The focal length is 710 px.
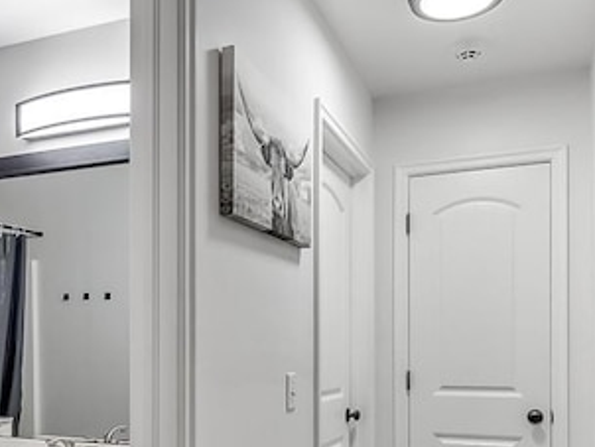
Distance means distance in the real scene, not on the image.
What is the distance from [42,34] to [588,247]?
2.40 m

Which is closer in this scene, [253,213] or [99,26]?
[253,213]

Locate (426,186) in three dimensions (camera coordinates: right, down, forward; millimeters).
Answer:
(604, -164, 3478)

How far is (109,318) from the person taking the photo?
8.53ft

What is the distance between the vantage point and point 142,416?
1509mm

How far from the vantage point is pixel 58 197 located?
2.74m

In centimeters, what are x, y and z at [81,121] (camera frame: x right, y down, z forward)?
(-80, -37, 265)

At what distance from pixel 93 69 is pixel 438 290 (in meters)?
1.81

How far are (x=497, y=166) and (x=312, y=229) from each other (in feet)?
4.26

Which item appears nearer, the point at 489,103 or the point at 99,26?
the point at 99,26

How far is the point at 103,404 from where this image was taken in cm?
252

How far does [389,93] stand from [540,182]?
2.68ft

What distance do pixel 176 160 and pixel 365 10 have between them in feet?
4.51

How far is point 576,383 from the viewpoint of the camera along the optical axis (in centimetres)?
311

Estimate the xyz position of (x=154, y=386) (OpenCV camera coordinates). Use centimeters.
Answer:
(-31, 36, 151)

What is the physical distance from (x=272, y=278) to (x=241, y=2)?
2.50 feet

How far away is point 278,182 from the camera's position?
2058 millimetres

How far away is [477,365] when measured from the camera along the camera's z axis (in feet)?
10.7

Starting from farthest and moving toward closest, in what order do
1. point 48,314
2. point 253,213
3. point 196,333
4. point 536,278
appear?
1. point 536,278
2. point 48,314
3. point 253,213
4. point 196,333

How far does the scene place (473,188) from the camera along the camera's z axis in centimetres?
340

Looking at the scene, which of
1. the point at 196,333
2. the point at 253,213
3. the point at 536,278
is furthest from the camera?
the point at 536,278

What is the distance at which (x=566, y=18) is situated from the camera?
2.83 metres
